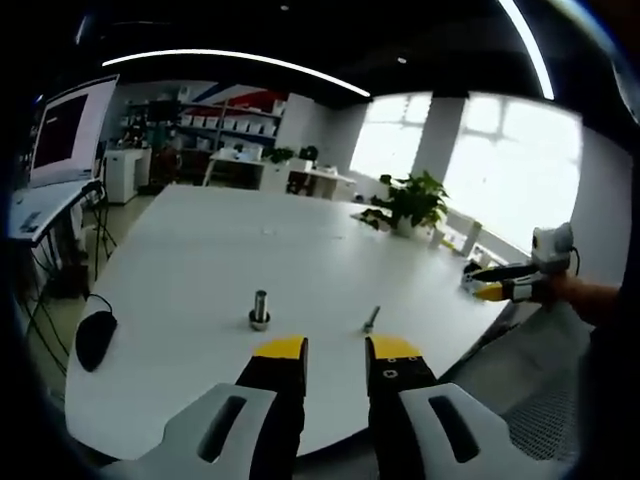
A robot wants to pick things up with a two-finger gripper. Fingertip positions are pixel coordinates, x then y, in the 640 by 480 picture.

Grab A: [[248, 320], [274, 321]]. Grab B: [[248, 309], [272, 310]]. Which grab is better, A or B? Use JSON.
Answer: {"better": "B", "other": "misses"}

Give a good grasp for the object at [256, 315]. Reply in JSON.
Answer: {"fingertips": [[250, 306], [270, 310]]}

